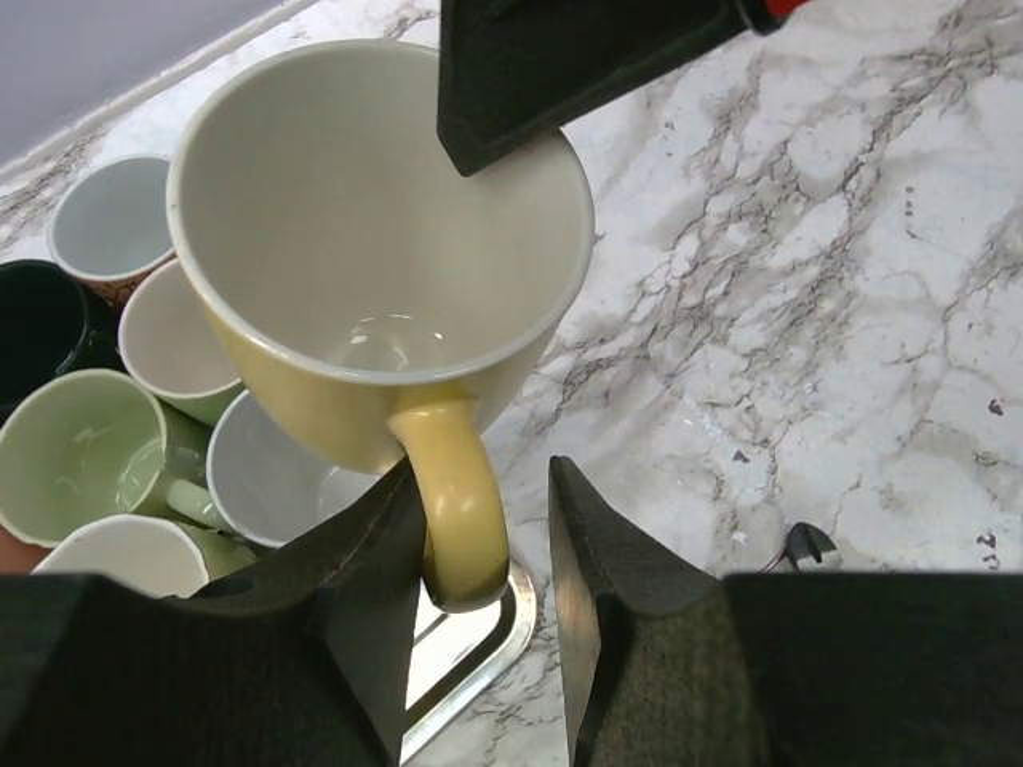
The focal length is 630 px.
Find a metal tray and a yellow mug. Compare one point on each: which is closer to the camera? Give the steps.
Metal tray: at (481, 673), depth ≈ 32.8 cm
Yellow mug: at (370, 240), depth ≈ 16.9 cm
Depths: 16.9 < 32.8
Closer to the camera: yellow mug
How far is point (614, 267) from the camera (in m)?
0.41
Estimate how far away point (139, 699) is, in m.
0.04
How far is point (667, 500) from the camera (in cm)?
35.9
